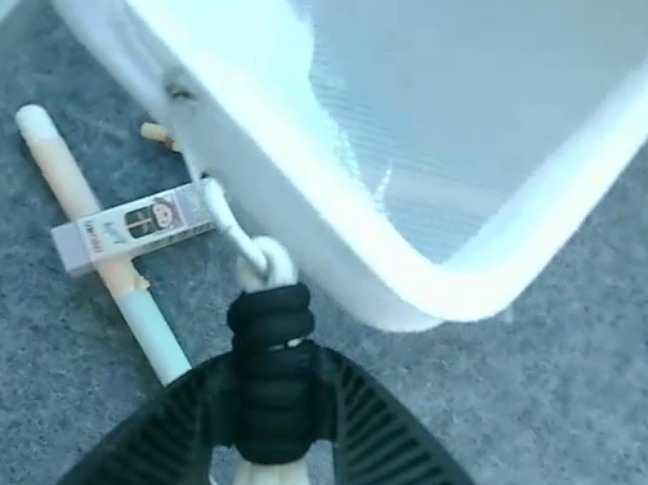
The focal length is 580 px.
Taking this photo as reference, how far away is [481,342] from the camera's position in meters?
0.226

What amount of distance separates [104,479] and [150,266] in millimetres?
142

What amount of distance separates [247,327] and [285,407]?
17 mm

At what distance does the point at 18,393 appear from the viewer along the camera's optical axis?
216 millimetres

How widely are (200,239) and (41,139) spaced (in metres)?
0.067

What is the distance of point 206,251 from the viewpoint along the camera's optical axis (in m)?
0.220

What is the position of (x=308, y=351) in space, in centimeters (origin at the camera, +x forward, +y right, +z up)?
(11.7, -0.3, -2.2)

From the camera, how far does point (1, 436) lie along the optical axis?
215mm

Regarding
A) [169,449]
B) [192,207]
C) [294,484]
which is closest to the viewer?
[169,449]

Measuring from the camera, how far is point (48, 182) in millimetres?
212

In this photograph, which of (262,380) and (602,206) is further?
(602,206)

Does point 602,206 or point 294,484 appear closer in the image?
point 294,484

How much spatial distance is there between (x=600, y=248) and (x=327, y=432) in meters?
0.163

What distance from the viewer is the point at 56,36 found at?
0.218 metres

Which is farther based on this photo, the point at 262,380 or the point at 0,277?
the point at 0,277

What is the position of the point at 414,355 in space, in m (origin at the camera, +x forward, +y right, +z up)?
(0.224, 0.035, -0.044)

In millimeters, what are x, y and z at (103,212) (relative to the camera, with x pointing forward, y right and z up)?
(195, -75, 10)

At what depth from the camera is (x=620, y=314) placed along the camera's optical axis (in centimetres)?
23.0

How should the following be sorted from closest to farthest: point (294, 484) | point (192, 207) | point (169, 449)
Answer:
point (169, 449) < point (294, 484) < point (192, 207)

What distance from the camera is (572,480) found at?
0.226 metres

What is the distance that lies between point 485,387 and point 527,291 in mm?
41

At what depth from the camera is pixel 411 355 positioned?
224mm
